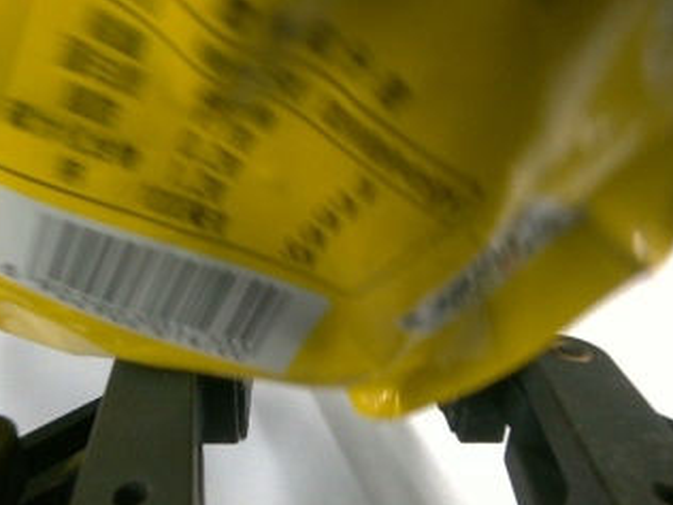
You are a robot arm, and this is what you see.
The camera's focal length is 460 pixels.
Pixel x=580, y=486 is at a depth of 6 centimetres.
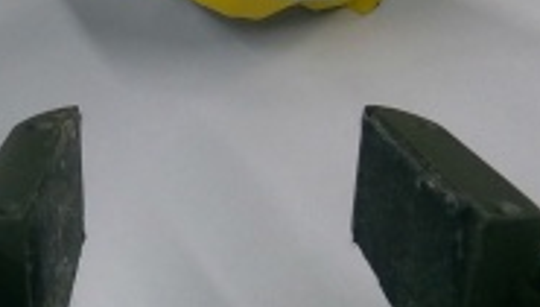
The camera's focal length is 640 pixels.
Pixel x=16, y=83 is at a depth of 21 centimetres.
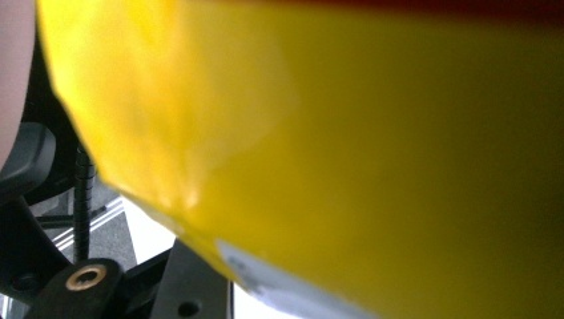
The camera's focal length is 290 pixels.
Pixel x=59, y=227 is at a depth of 116 centimetres.
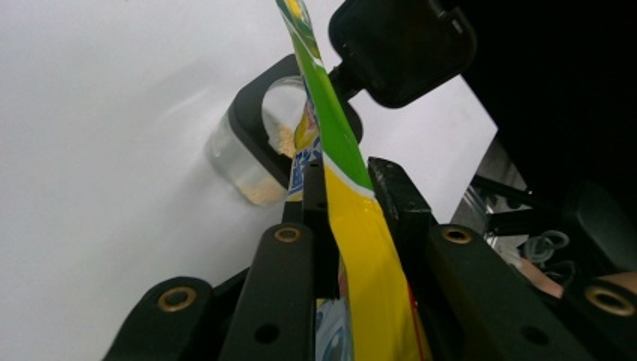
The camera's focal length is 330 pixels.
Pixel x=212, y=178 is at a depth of 25 centimetres.
